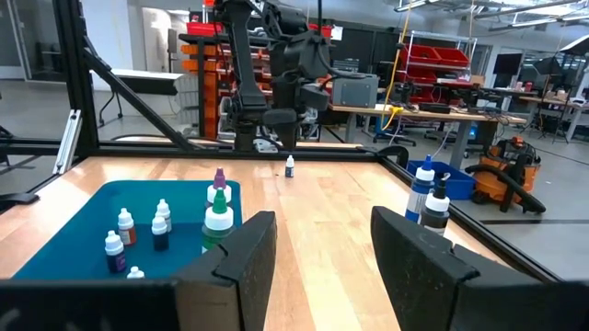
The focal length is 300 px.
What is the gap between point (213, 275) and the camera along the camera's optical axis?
0.059 meters

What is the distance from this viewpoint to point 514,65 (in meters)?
3.093

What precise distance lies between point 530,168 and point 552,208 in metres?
0.583

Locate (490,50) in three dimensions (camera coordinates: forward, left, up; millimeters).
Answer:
(4581, -3030, 1816)

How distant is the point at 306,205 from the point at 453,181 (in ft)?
8.079

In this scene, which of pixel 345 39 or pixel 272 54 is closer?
pixel 272 54

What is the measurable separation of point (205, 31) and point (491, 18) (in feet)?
14.484

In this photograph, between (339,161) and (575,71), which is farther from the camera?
(575,71)

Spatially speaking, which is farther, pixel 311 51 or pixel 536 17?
pixel 536 17

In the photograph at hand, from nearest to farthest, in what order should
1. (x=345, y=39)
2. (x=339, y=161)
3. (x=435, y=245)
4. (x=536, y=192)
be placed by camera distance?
(x=435, y=245) < (x=339, y=161) < (x=536, y=192) < (x=345, y=39)

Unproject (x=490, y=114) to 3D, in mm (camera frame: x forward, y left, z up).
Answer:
(2744, -1812, 488)

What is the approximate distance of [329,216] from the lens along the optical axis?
0.512 m

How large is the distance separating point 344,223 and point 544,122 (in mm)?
5748

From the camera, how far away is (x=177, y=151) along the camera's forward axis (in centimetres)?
72.8

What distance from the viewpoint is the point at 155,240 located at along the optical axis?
1.244ft

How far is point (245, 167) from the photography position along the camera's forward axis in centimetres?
70.9

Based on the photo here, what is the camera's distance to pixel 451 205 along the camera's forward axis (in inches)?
21.80

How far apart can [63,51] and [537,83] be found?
5.018 meters

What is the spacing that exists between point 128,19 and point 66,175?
4306mm

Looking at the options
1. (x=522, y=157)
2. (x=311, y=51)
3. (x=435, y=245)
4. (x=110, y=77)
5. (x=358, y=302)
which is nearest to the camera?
(x=435, y=245)

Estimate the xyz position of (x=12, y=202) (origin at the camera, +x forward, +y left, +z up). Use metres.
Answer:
(0.465, 0.445, -0.056)

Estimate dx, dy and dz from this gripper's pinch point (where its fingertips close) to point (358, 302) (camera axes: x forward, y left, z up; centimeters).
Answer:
(22.0, -6.0, -13.2)

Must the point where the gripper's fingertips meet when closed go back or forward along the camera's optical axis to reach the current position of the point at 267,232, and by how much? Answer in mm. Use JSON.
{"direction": "back", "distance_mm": 26}

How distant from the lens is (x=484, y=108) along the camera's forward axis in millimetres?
3087

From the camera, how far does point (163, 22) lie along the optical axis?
13.593 ft

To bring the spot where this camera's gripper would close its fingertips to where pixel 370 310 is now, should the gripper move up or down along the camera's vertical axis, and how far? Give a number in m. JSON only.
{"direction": "down", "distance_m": 0.136}

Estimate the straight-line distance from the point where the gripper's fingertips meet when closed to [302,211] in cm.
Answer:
41.8
